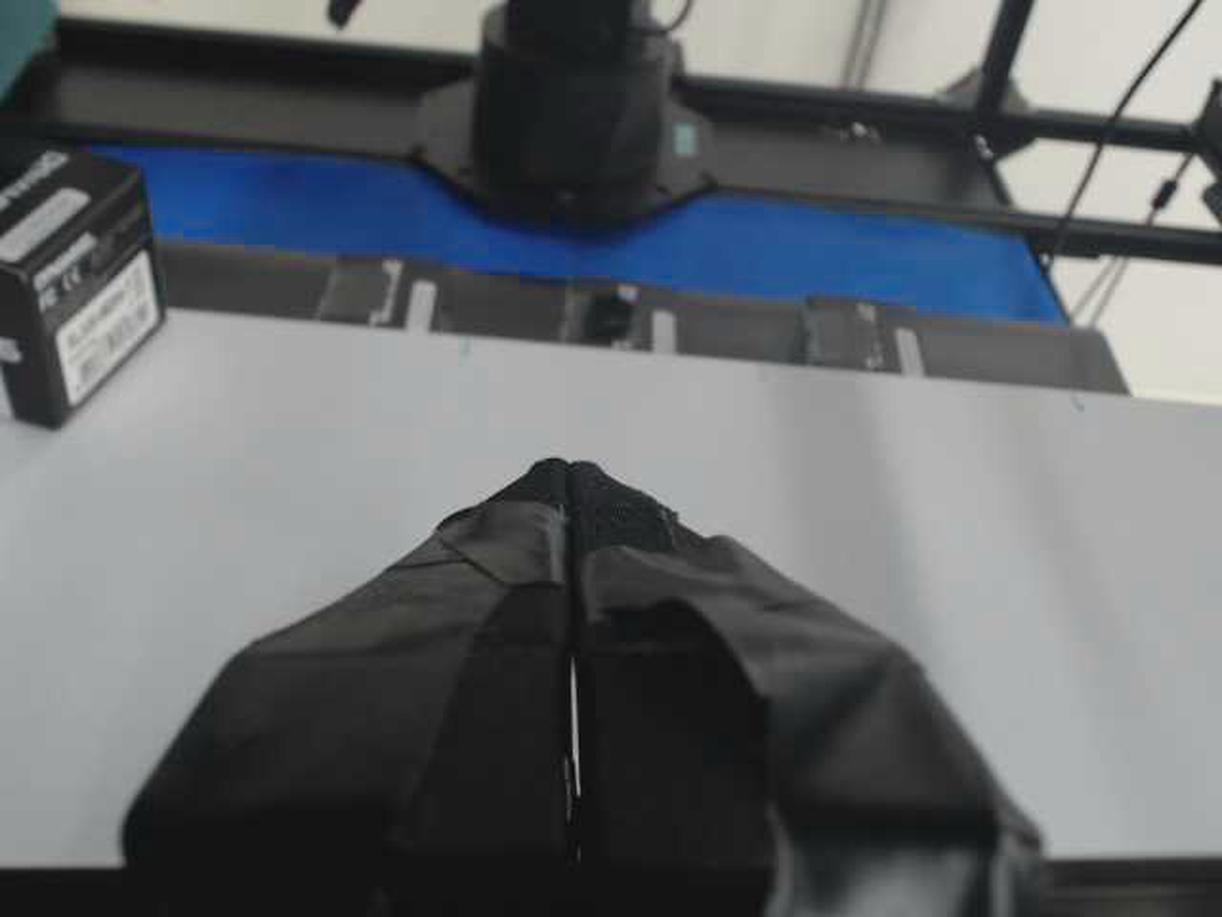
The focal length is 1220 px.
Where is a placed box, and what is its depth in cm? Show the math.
Position in the image: (79, 283)
Edge pixels: (83, 151), (83, 404)
Span in the image = 404 - 151 = 253 px
Real span ≈ 7.3 cm
Depth = focal length × real span / span in the image = 1220 × 7.3 / 253 = 35.2 cm
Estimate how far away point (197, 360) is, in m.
0.374
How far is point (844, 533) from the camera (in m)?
0.346
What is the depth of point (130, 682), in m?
0.282
